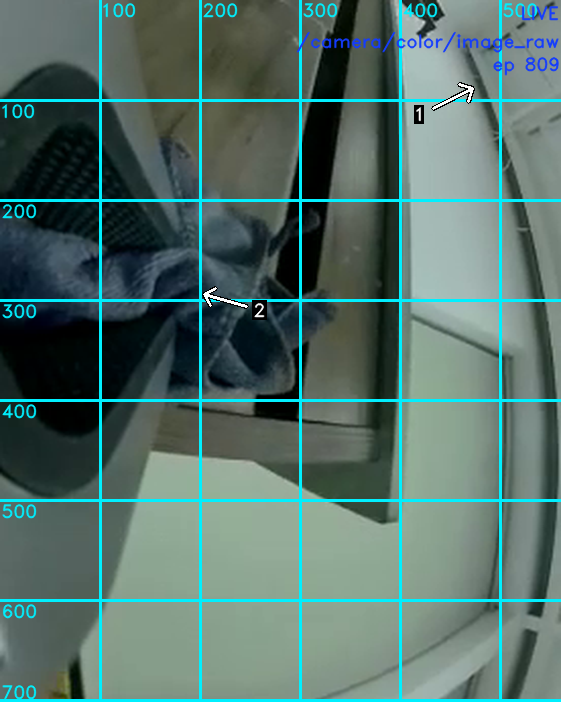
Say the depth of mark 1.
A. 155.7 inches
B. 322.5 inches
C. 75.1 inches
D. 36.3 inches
C
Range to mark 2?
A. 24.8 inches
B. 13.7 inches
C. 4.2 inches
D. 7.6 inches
C
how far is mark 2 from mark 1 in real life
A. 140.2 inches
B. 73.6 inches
A
